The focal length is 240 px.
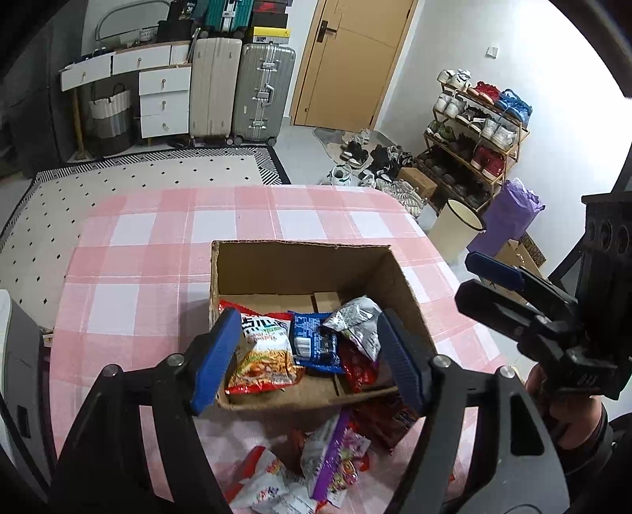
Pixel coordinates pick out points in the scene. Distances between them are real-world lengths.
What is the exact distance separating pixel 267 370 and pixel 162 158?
80.91 inches

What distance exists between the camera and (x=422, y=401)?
0.070m

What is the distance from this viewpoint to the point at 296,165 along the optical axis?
2.012 meters

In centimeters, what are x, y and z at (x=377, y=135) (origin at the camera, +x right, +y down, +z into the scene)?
(98.3, -170.2, 325.9)

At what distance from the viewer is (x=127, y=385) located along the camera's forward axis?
0.213 feet

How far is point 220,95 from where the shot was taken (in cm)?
160.7

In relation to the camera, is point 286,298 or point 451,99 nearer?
point 286,298

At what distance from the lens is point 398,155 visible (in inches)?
102.57

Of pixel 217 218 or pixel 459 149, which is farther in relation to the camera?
pixel 459 149

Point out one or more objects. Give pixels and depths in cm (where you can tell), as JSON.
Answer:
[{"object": "purple pack", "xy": [338, 459], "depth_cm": 16.2}, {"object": "table", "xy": [138, 253], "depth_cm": 35.8}, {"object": "red pack", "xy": [358, 370], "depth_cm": 29.7}, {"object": "white pack", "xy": [269, 480]}, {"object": "noodle bag", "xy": [263, 354], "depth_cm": 24.4}, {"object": "blue pack", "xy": [316, 342], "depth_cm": 31.1}]

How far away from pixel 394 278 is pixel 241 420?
0.277 metres

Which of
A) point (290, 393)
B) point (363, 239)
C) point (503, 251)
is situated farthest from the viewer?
point (503, 251)

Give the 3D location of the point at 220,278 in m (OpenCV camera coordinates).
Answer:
(-0.126, 0.038, 0.320)

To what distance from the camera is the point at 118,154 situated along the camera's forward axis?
1550mm

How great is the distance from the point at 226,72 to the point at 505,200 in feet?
7.982

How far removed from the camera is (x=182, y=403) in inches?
2.52

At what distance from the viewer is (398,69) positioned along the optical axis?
2649mm

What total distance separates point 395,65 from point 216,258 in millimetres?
3722
